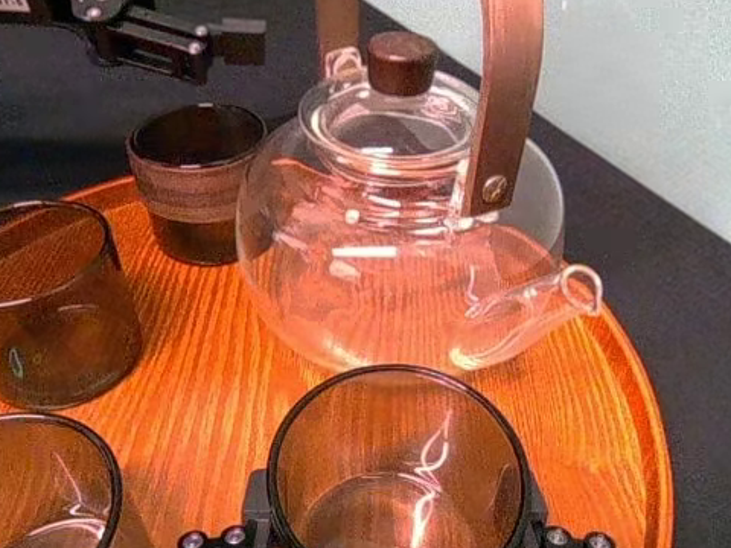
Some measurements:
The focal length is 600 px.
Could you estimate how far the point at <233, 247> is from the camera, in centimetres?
About 31.2 centimetres.

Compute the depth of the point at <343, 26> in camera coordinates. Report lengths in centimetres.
About 27.4 centimetres.

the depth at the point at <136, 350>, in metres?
About 0.264 metres.

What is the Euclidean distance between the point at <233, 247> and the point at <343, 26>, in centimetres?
About 11.9 centimetres.

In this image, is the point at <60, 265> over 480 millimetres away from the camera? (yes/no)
No.

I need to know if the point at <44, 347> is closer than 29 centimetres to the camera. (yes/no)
Yes.

